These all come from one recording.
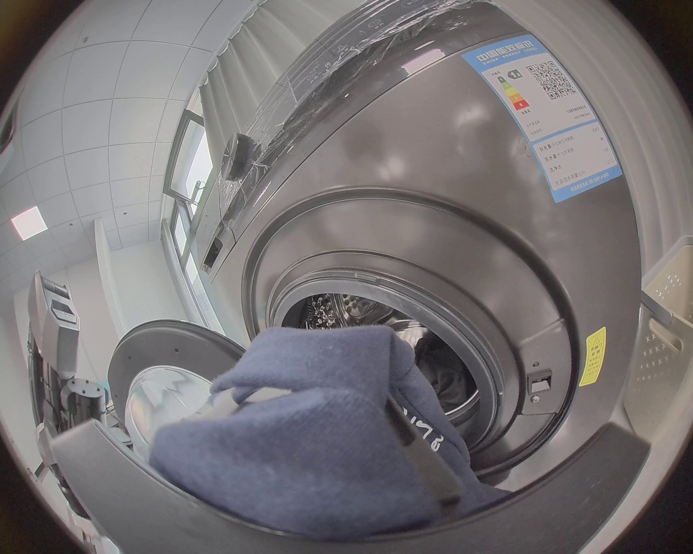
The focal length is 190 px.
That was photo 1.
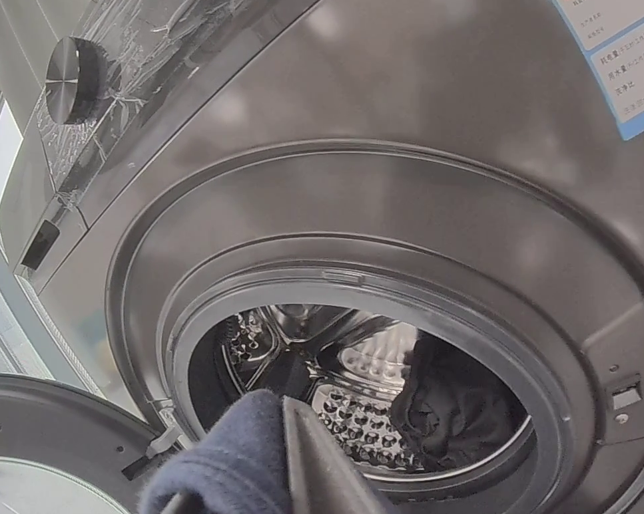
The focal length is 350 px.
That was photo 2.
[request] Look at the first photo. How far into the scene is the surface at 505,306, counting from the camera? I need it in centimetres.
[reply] Its depth is about 10.4 cm.
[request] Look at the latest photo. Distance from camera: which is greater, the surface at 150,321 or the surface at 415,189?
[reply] The surface at 150,321 is more distant.
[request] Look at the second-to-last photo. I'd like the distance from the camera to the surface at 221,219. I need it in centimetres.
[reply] Roughly 23.3 cm.
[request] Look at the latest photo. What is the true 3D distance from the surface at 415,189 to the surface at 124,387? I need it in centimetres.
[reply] Somewhere around 36.1 cm.
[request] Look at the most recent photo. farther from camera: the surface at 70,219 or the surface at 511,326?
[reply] The surface at 70,219.
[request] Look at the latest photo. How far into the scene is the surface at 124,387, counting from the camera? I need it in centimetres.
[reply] I'd estimate 33.4 cm.
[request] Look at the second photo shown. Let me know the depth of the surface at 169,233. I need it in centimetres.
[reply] Roughly 21.1 cm.
